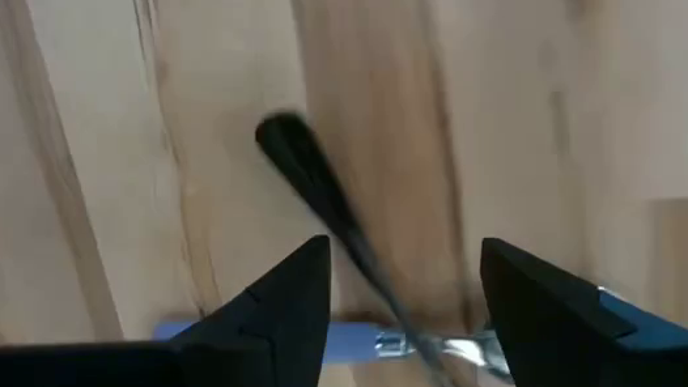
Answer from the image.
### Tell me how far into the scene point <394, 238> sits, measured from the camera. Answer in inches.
It's roughly 5.5 in from the lens.

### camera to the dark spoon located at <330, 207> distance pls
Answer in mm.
The camera is 139 mm from the dark spoon located at <330, 207>.

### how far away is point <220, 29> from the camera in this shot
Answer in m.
About 0.134 m from the camera.

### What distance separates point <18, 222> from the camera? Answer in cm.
It's 16.9 cm away.

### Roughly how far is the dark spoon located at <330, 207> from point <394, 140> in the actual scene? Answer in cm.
Somewhere around 3.0 cm.

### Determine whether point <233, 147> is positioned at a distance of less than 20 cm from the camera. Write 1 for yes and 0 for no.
1

